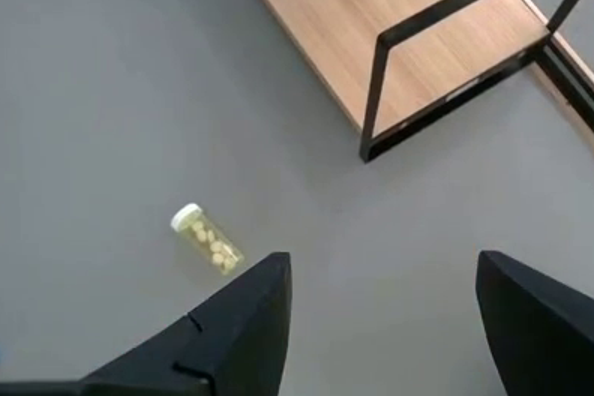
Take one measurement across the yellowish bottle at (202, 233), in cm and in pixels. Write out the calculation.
Actual size ~ 6.3 cm
Edge pixels: (180, 211), (235, 266)
Size in the image = sqrt((235 - 180)**2 + (266 - 211)**2) = 78 px
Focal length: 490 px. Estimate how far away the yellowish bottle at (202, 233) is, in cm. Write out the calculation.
Distance = focal length * actual size / size in the image = 490 * 6.3 / 78 = 39.6 cm
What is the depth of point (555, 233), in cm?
42.3
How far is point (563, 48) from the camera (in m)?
0.460
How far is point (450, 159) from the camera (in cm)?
44.0
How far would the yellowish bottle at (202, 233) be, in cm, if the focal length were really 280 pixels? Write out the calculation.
Distance = focal length * actual size / size in the image = 280 * 6.3 / 78 = 22.6 cm
